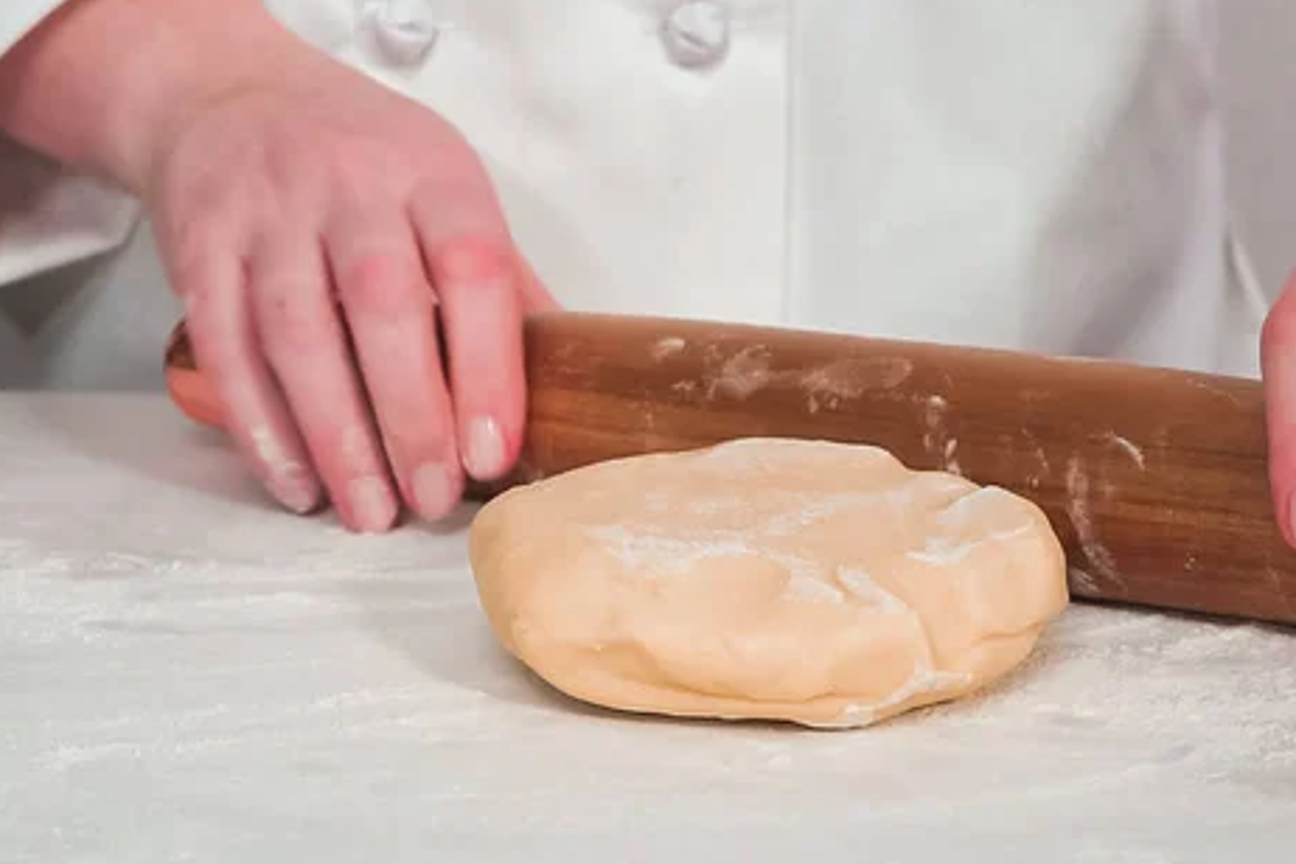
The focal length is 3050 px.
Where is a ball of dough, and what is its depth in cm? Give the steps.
Position in the image: (764, 584)
Opposite edges: (478, 579), (1061, 584)
Size in the image = √((1061 − 478)² + (584 − 579)²) = 583 px
Actual size ≈ 12.5 cm
Distance = focal length × actual size / size in the image = 3050 × 12.5 / 583 = 65.4 cm
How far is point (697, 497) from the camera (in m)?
0.687
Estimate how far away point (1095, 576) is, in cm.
70.9
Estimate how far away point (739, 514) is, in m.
0.677
